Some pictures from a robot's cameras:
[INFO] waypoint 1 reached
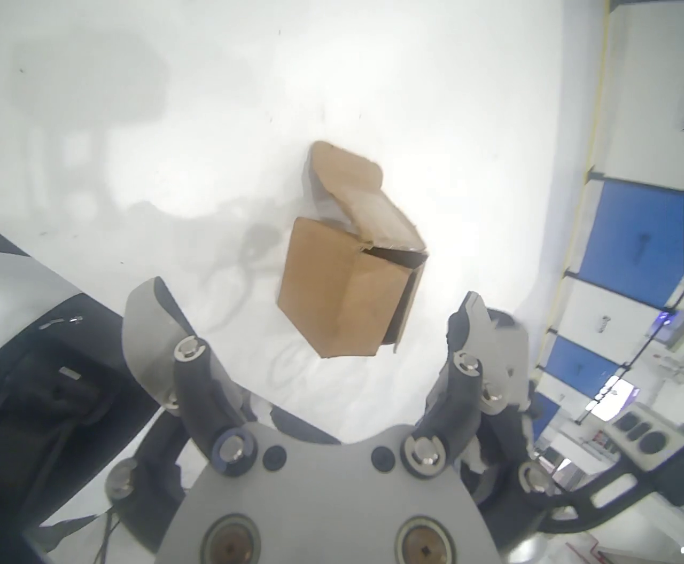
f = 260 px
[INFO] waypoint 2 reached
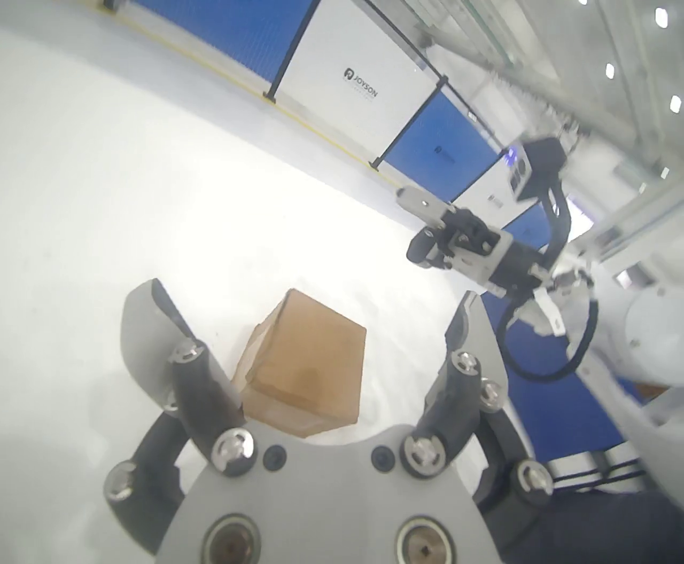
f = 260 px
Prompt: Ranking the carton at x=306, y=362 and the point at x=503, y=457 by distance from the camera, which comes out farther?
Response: The carton at x=306, y=362.

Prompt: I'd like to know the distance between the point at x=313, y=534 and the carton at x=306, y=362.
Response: 13.7 centimetres.

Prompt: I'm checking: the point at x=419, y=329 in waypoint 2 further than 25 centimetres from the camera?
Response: Yes.

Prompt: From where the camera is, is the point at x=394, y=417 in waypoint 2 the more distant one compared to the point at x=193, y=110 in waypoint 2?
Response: No.

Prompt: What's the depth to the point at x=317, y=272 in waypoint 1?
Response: 18.5 centimetres.

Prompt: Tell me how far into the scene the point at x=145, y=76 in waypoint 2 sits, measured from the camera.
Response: 157.3 centimetres.

